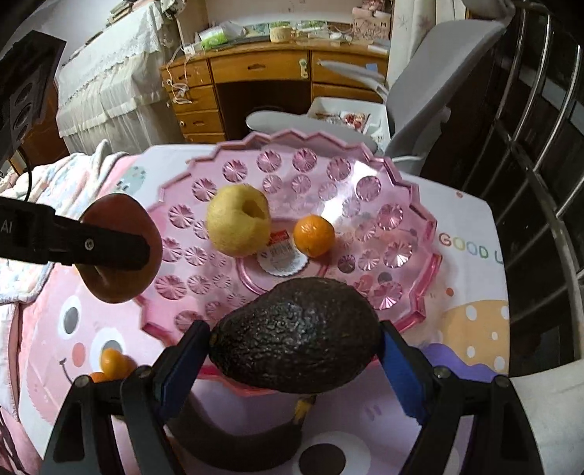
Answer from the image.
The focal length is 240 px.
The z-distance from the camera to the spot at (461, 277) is 22 centimetres.
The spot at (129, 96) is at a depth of 97 centimetres.
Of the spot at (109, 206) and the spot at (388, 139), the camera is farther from the spot at (388, 139).
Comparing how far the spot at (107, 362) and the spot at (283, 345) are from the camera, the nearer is the spot at (283, 345).
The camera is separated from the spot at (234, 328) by 10 centimetres.
